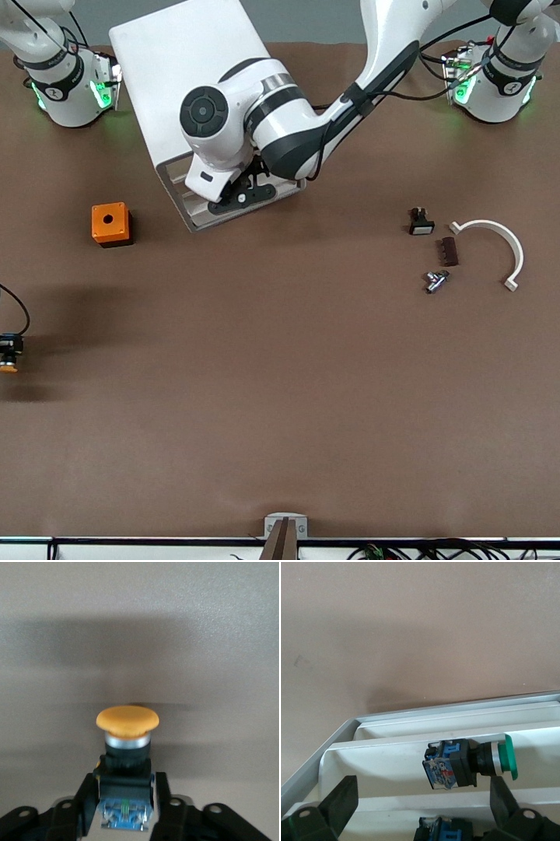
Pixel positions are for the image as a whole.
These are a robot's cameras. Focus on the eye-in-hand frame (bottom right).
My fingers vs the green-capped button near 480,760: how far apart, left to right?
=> right: 4.5 centimetres
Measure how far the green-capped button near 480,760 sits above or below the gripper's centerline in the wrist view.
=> up: 1.4 centimetres
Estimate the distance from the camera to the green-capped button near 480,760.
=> about 18.5 centimetres
